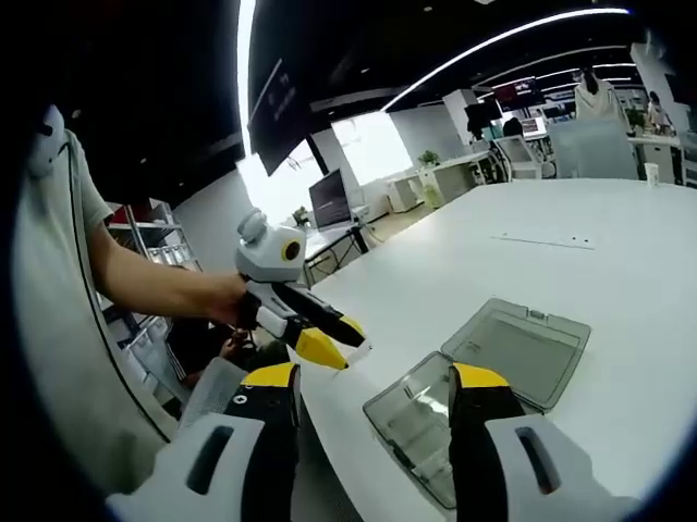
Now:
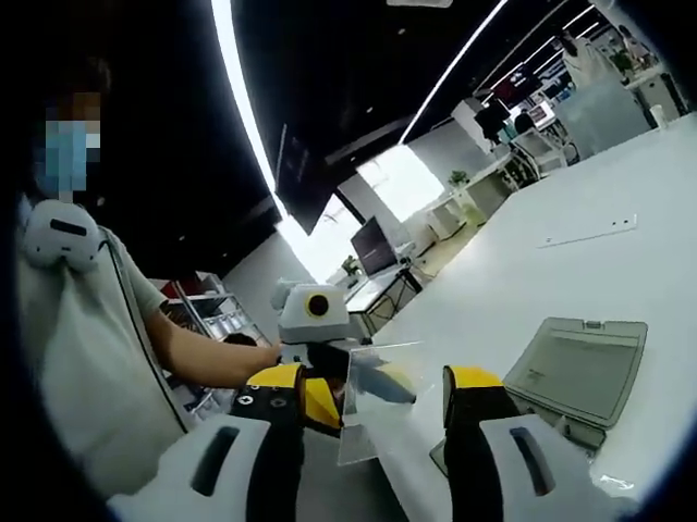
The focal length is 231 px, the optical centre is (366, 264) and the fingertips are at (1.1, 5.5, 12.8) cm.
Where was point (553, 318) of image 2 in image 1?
[498, 299]
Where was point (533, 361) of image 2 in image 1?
[473, 335]
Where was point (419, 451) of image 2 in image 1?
[352, 402]
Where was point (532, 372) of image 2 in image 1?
[471, 344]
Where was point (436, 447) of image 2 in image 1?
[370, 401]
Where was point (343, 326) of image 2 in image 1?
[298, 271]
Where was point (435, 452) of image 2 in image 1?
[368, 407]
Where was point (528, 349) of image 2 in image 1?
[469, 323]
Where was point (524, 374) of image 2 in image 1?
[463, 345]
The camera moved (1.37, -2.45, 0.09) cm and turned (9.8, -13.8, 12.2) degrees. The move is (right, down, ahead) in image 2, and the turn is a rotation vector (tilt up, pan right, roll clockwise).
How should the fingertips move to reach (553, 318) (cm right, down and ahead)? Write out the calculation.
Match in image 1: (498, 299)
Lens distortion: too large to triangulate
Depth by eye ≈ 22.8 cm
Right of the camera ≈ 25.2 cm
Down from the camera ≈ 7.2 cm
Offset = (right, down, depth) - fingertips = (25.2, 7.2, 22.8) - (1.1, 5.5, 12.8) = (24.1, 1.7, 10.0) cm
Is that point where the fingertips would close? no
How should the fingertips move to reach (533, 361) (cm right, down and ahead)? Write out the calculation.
Match in image 1: (473, 335)
Lens distortion: too large to triangulate
Depth by eye ≈ 21.4 cm
Right of the camera ≈ 20.9 cm
Down from the camera ≈ 12.2 cm
Offset = (right, down, depth) - fingertips = (20.9, 12.2, 21.4) - (1.1, 5.5, 12.8) = (19.8, 6.7, 8.6) cm
Is that point where the fingertips would close? no
